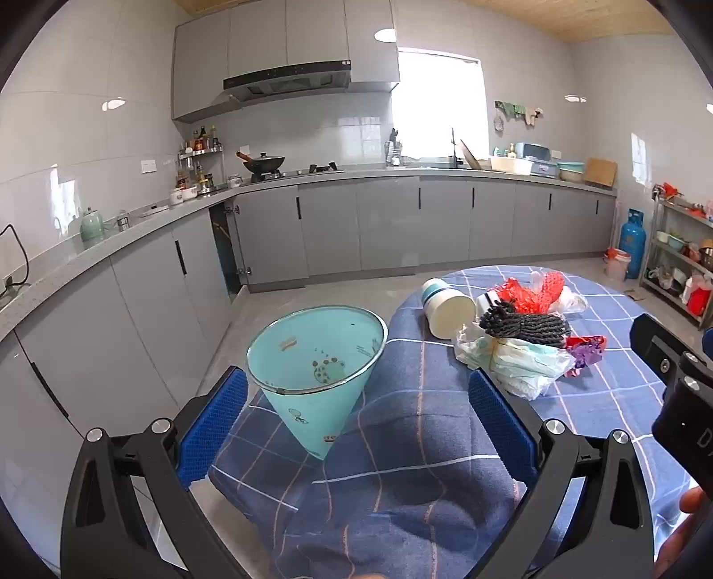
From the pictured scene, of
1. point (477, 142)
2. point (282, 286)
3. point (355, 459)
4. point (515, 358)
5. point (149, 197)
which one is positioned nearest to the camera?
point (515, 358)

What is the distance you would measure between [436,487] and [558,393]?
18.8cm

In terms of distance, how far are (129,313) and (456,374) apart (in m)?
0.854

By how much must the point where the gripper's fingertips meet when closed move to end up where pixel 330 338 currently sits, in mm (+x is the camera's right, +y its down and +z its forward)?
(-50, 53, 392)

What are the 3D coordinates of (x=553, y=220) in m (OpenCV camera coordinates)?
(1.761, -0.647, 1.950)

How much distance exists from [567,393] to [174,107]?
2569 mm

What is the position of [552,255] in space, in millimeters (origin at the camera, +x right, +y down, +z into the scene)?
(1846, -349, 2110)

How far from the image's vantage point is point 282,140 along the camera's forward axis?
1.966 metres

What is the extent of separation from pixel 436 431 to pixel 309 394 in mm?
156

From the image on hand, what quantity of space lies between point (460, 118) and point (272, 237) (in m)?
1.978

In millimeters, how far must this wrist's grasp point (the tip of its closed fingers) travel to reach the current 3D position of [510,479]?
186

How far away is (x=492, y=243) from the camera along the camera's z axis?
199.4 centimetres

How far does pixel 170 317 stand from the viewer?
851 mm

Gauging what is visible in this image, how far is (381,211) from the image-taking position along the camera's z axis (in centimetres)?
179.4

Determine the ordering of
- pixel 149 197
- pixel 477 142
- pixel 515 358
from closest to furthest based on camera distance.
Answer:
pixel 515 358
pixel 149 197
pixel 477 142

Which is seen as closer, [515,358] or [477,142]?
[515,358]

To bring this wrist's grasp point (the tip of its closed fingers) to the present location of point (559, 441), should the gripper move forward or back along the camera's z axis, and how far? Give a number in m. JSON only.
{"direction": "back", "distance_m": 0.077}

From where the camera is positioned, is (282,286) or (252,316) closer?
(252,316)

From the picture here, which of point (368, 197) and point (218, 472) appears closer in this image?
point (218, 472)

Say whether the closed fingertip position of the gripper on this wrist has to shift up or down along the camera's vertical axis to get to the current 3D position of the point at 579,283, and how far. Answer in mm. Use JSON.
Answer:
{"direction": "up", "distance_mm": 55}

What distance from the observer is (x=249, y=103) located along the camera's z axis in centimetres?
176.5

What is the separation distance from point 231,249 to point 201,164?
3.119 ft

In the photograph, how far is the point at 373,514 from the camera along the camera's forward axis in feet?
0.708

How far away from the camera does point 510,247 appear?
79.91 inches

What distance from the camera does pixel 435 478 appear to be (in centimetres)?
21.0

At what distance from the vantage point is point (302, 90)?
177.2 cm

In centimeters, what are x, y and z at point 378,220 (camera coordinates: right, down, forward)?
(14.6, -48.8, 181.9)
